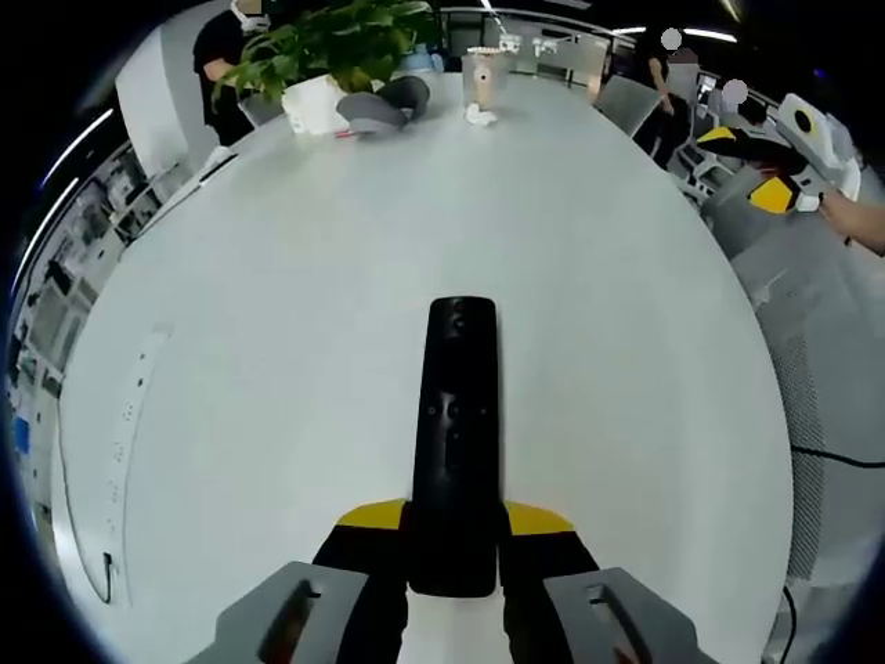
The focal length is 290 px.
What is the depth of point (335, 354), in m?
0.158
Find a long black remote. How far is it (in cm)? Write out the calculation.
Pixel: (458, 429)
Endpoints: (416, 446), (499, 446)
Apparent span = 499 - 416 = 83 px
Actual span: about 3.3 cm
Depth = focal length * actual span / apparent span = 290 * 3.3 / 83 = 11.5 cm
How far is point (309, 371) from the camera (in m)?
0.153
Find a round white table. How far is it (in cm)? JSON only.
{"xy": [262, 275], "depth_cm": 19.4}
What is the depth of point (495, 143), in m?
0.302
